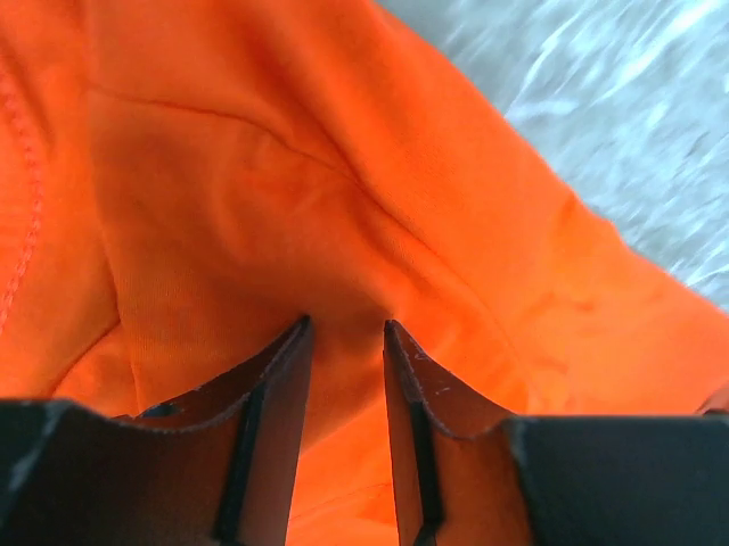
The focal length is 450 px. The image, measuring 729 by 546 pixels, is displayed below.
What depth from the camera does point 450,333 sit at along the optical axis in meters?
0.180

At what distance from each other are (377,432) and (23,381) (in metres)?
0.121

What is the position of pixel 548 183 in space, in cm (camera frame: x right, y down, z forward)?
(7.1, -3.5, 16.9)

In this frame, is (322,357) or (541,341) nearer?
(322,357)

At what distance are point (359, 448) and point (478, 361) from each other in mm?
63

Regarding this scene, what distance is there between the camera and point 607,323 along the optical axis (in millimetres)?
240

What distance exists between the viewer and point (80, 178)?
111mm

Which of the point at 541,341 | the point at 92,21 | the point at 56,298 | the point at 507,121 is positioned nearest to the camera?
the point at 92,21

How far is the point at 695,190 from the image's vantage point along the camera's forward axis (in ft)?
0.711

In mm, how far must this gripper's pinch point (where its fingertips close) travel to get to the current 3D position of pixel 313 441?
49

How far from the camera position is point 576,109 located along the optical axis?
0.159 m

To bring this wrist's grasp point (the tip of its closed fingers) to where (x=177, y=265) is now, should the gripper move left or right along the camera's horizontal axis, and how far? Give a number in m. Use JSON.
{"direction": "left", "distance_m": 0.046}

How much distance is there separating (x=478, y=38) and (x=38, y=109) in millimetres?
117

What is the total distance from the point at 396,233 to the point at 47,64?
0.333 feet

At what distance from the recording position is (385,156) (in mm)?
135

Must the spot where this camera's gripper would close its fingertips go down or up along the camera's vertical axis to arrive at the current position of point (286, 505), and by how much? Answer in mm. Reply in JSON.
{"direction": "down", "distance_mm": 36}

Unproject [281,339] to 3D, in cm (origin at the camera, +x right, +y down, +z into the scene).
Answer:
(-2.2, 1.7, 12.1)

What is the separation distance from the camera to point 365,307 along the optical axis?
155 mm

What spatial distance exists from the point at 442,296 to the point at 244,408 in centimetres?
10.5

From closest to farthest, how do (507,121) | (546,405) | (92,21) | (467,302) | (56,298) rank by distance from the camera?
(92,21)
(56,298)
(507,121)
(467,302)
(546,405)

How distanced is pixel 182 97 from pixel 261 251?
0.046 m

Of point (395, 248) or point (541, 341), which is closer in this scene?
point (395, 248)

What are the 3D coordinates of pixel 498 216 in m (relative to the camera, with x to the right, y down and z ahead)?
(0.049, -0.021, 0.161)

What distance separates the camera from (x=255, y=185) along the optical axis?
12.6 cm

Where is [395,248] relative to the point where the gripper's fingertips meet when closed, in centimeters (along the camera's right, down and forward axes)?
(1.7, -2.7, 0.1)

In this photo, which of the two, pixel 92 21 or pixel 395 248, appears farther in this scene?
pixel 395 248

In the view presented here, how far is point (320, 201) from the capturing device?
13.5cm
